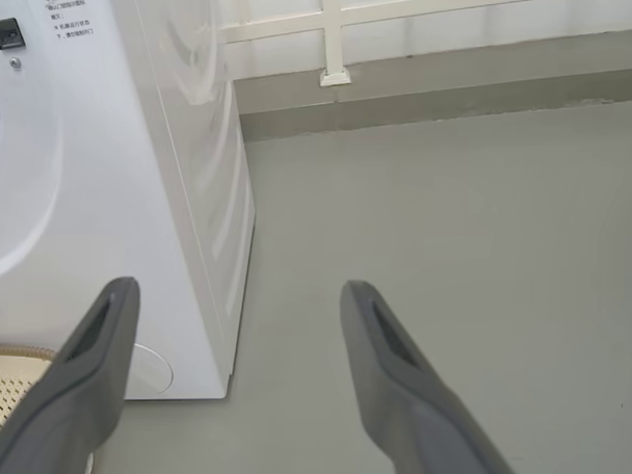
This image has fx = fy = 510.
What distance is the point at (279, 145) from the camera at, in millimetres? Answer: 1152
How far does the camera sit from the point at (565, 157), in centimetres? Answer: 97.0
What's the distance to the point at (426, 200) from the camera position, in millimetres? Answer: 904
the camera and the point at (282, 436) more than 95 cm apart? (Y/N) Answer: N
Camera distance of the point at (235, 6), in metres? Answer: 1.069
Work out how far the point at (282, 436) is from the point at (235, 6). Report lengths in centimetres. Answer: 89.3
